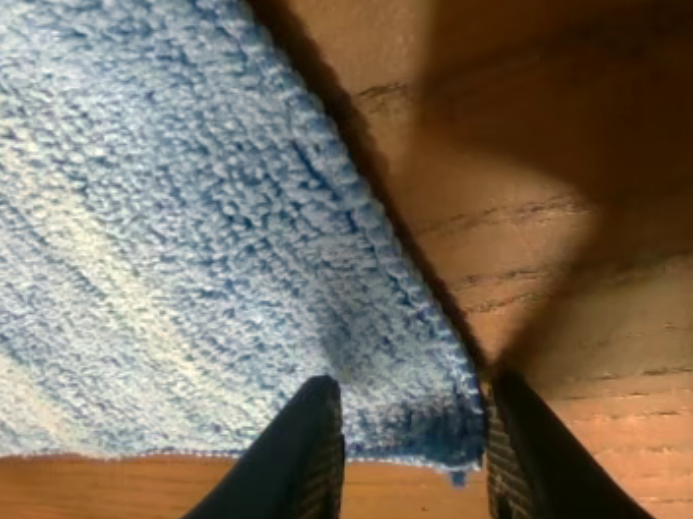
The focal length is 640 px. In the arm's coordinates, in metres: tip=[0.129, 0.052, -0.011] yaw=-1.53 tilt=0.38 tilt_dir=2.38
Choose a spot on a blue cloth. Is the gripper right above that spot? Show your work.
Blue cloth: pixel (91, 250)
Where the gripper would land: (408, 416)
Gap right in the image ≈ -0.049 m
Gap up in the image ≈ 0.019 m
Image right, in the arm's axes = (cos(yaw), sin(yaw)) = (cos(-1.53), sin(-1.53)) = (0.041, -0.999)
Image up, in the arm's axes = (-sin(yaw), cos(yaw)) = (0.999, 0.041)
Move = gap right × image right + gap up × image up = -0.049 × (0.041, -0.999) + 0.019 × (0.999, 0.041) = (0.017, 0.050) m
Goal = tip + move = (0.129, 0.052) + (0.017, 0.050) = (0.146, 0.102) m
Length of the move = √(0.017² + 0.050²) = 0.053 m
Lined up (within 0.02 m)? 0.053 ≥ 0.02, so no
